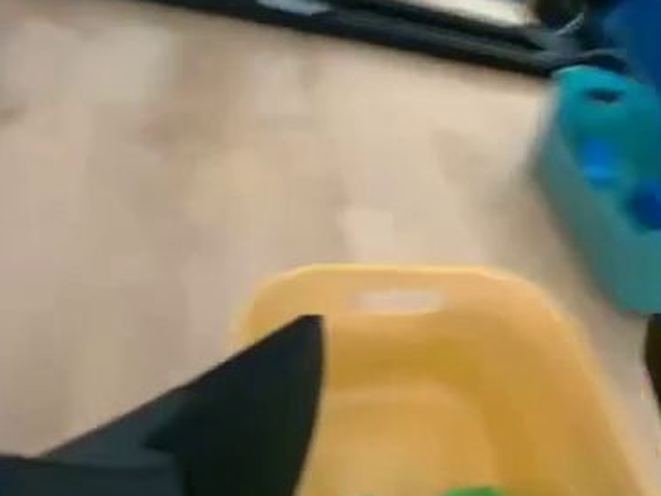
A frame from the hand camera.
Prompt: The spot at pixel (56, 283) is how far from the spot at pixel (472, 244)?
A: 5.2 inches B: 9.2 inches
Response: B: 9.2 inches

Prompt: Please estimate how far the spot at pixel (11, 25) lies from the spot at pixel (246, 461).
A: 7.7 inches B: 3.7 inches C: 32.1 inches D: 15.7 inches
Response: D: 15.7 inches

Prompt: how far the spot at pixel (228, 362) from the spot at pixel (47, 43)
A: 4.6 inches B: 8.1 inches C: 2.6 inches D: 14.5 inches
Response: D: 14.5 inches

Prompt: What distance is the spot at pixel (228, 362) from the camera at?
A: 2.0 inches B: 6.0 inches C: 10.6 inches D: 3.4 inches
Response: D: 3.4 inches

